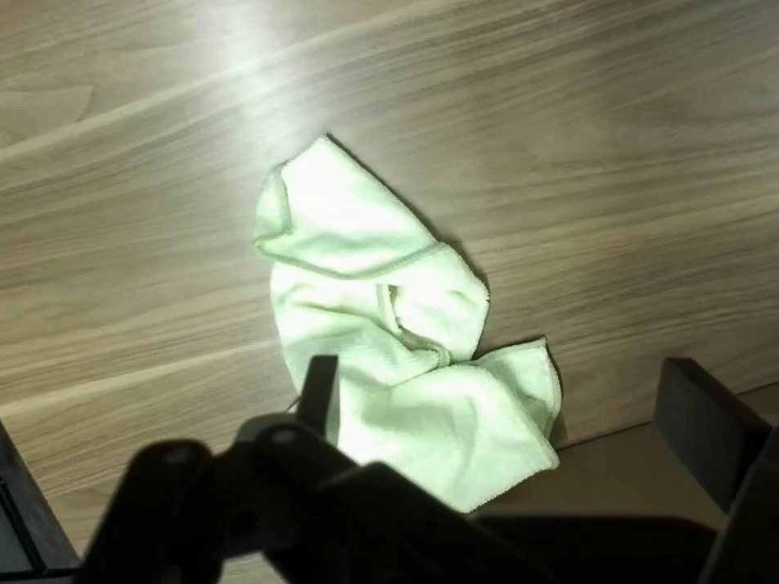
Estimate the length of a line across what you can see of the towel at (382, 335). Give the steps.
True size: about 24.7 cm
Endpoints: (257, 209), (524, 478)
Size in pixels = sqrt((524 - 257)^2 + (478 - 209)^2) = 379 px
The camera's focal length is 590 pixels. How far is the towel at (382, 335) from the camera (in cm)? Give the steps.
Depth = focal length * true size / size in pixels = 590 * 24.7 / 379 = 38.5 cm
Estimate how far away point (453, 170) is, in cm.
37.3
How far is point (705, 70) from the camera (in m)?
0.345
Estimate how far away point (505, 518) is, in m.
0.095
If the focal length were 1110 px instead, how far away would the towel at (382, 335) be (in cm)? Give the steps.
Depth = focal length * true size / size in pixels = 1110 * 24.7 / 379 = 72.3 cm
